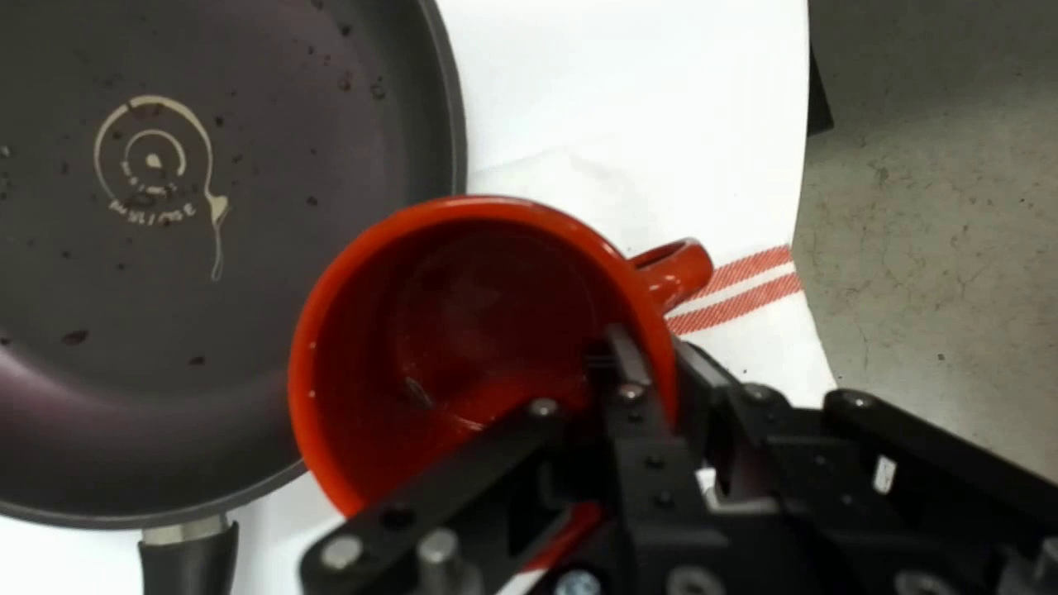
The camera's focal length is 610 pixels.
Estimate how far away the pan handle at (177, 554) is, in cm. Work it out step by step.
Physical span ≈ 3.9 cm
Opposite edges: (140, 554), (235, 554)
Span in pixels = 235 − 140 = 95 px
Depth = focal length × physical span ÷ span in pixels = 610 × 3.9 ÷ 95 = 25.0 cm
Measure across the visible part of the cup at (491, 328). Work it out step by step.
Physical span ≈ 12.3 cm
Opposite edges: (288, 387), (712, 266)
Span in pixels = √((712 − 288)² + (387 − 266)²) = 441 px
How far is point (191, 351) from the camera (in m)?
0.301
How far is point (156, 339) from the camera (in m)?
0.301
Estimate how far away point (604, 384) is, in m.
0.144
